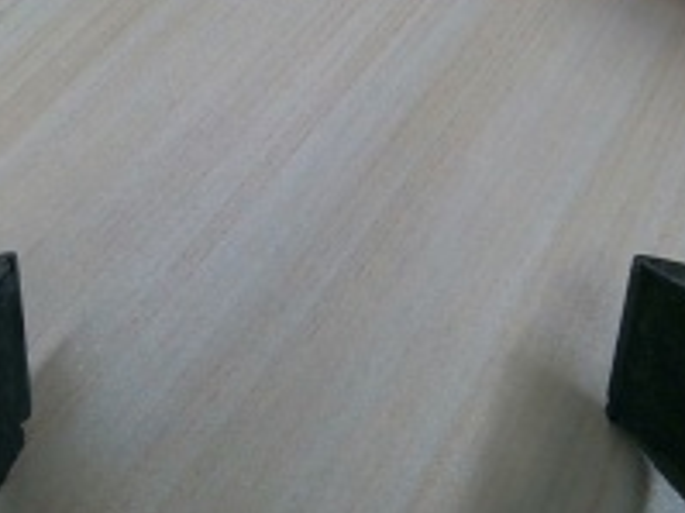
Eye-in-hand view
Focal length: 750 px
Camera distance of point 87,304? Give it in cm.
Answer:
Somewhere near 10.8 centimetres.
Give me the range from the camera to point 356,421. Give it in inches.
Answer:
That's 4.1 inches.
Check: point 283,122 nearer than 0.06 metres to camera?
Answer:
No.
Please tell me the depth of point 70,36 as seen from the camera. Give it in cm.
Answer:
Close to 13.0 centimetres.
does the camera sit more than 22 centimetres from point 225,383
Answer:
No.
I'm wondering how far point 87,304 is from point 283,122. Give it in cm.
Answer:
Just about 4.5 centimetres.
